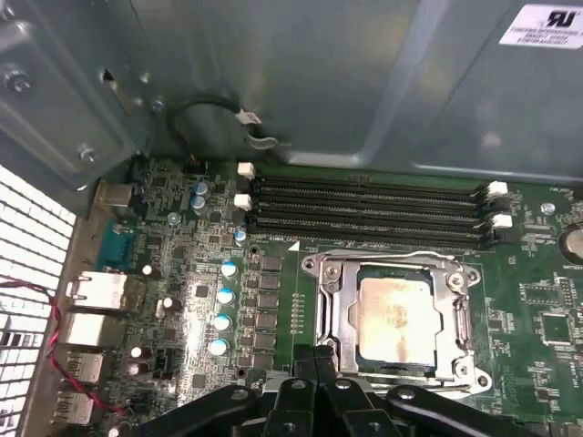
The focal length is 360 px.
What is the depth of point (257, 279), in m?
0.20
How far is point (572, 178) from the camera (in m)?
0.22
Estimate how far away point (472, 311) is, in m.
0.20
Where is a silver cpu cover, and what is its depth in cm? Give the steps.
Position in the image: (407, 322)
Endpoints: (317, 322), (470, 325)
Span in pixels = sqrt((470 - 317)^2 + (325 - 322)^2) = 153 px
Real span ≈ 8.2 cm
Depth = focal length * real span / span in pixels = 360 * 8.2 / 153 = 19.3 cm
